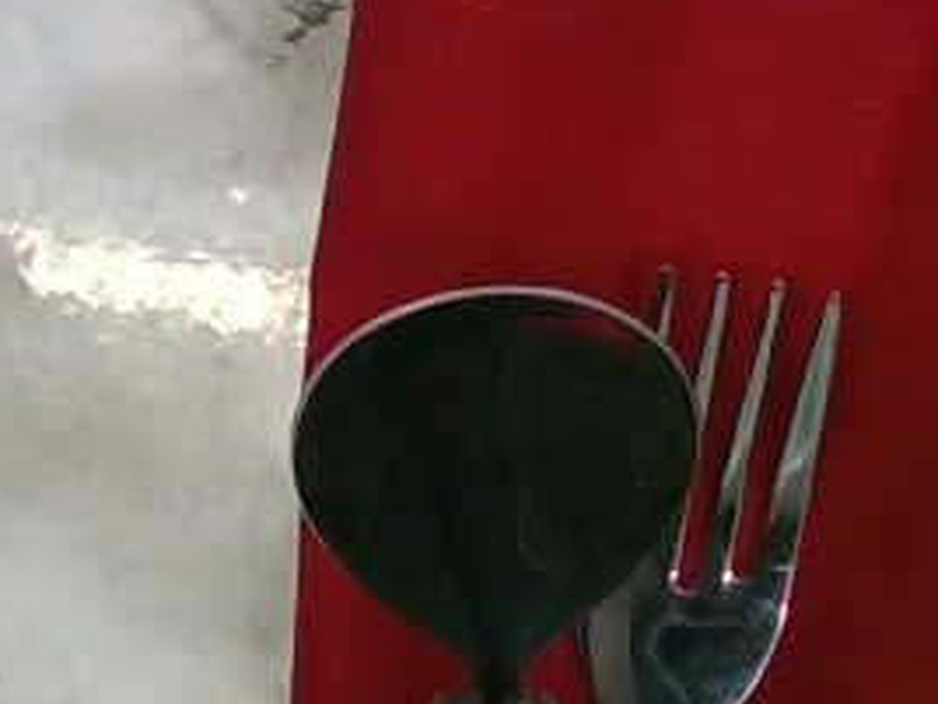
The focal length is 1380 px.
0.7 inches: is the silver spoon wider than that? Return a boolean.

true

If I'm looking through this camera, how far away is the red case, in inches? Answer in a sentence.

In camera coordinates, the red case has a depth of 5.0 inches.

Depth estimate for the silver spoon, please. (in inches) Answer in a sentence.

The camera sees the silver spoon at a depth of 5.0 inches.

